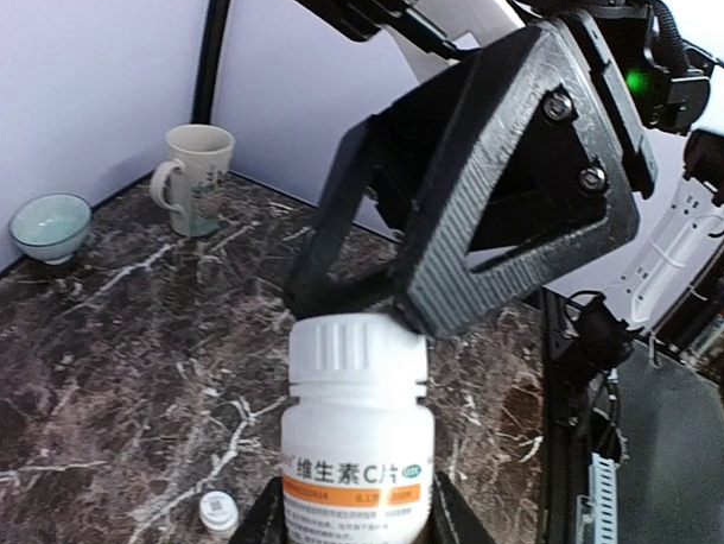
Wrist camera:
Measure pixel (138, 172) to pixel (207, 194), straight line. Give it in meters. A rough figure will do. About 0.24m, straight-line.
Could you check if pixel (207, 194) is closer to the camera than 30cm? No
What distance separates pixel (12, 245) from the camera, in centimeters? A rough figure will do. Close to 40cm.
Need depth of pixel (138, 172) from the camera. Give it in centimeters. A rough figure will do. 63cm from the camera.
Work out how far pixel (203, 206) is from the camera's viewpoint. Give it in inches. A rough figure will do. Close to 20in.
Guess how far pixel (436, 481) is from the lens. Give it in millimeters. Approximately 86mm.
